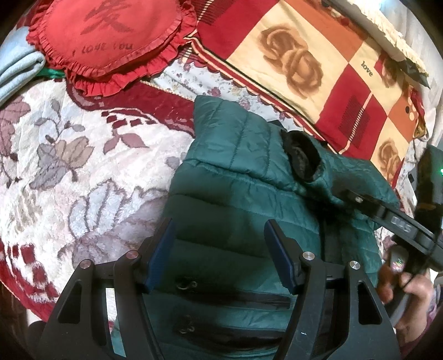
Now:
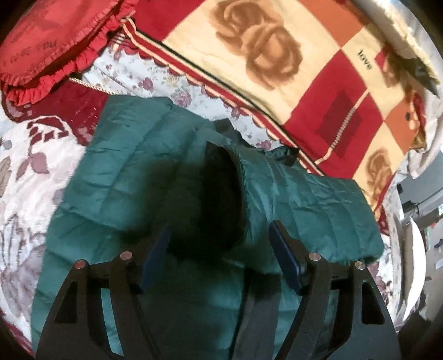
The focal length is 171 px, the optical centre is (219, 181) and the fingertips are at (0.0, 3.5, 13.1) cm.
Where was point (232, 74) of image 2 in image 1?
[278, 87]
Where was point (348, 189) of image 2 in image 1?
[367, 164]
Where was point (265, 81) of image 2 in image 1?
[300, 92]
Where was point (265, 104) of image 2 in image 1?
[302, 109]
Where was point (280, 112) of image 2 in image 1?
[312, 114]
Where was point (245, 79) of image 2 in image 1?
[287, 91]
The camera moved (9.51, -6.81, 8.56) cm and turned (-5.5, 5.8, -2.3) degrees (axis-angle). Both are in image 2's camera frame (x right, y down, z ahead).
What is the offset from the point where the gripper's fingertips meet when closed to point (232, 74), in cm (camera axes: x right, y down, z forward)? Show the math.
Match in image 1: (278, 87)
Lens distortion: too large to triangulate
Depth ~ 25.3 cm
Right of the camera ~ 2.3 cm
Down from the camera ~ -18.4 cm
Offset = (right, down, depth) - fingertips = (2.3, -18.4, 25.3) - (0.0, 3.5, 13.1) = (2.3, -21.9, 12.2) cm
Would closing now pinch that exact spot? no
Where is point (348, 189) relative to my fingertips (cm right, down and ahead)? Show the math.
Match in image 1: (367, 164)
Lens distortion: too large to triangulate
Depth ~ 22.7 cm
Right of the camera ~ 21.7 cm
Down from the camera ~ 1.4 cm
Offset = (right, down, depth) - fingertips = (21.7, 1.4, 22.7) - (0.0, 3.5, 13.1) = (21.7, -2.1, 9.6) cm
Would closing now pinch that exact spot? no
